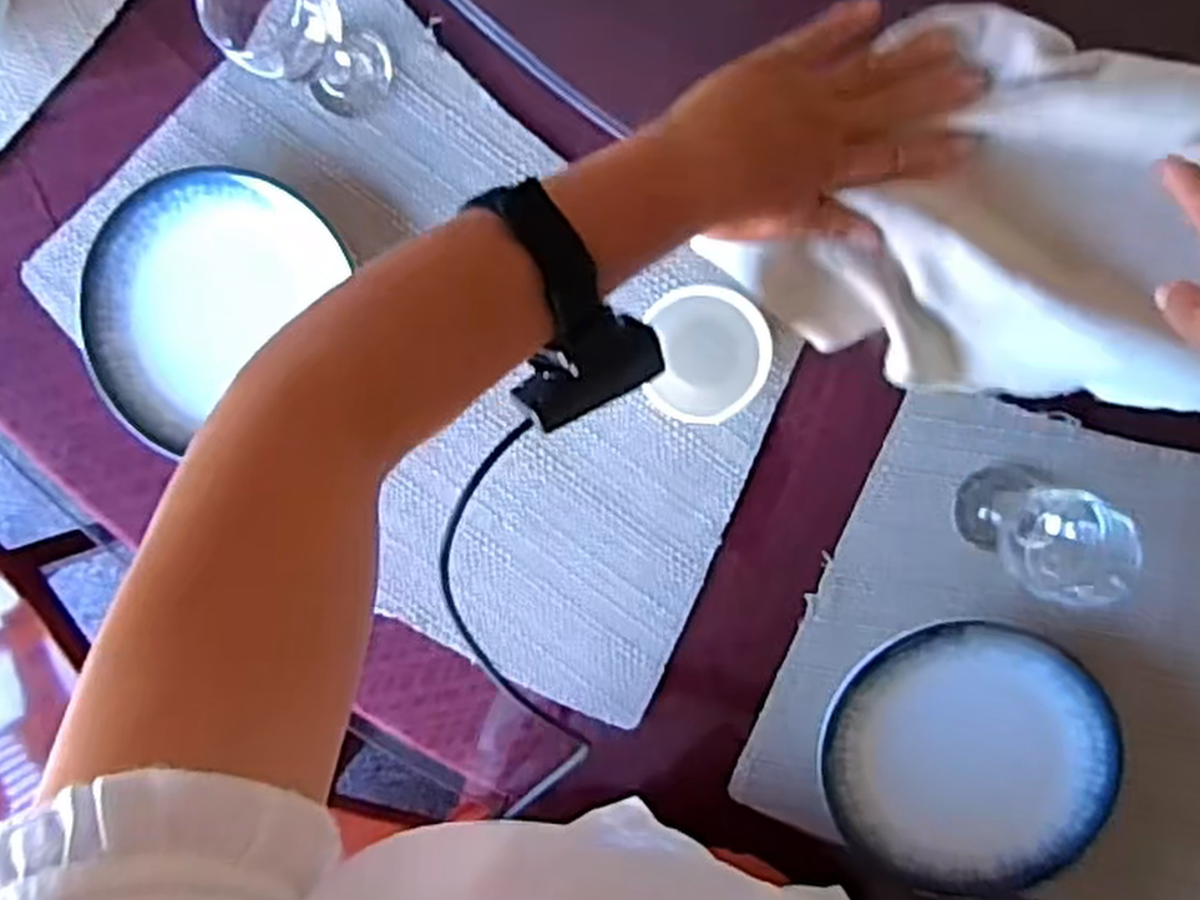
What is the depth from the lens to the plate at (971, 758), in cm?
60.9
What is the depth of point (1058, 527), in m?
0.503
